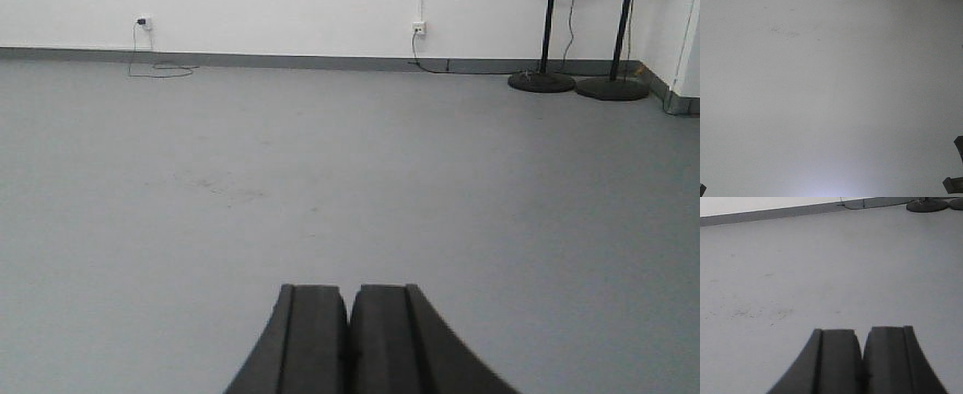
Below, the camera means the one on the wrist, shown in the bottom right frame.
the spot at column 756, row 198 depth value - 3.699 m
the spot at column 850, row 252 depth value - 2.742 m
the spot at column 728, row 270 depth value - 2.698 m
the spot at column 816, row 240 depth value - 3.058 m
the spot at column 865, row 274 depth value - 2.369 m
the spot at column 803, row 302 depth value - 2.150 m
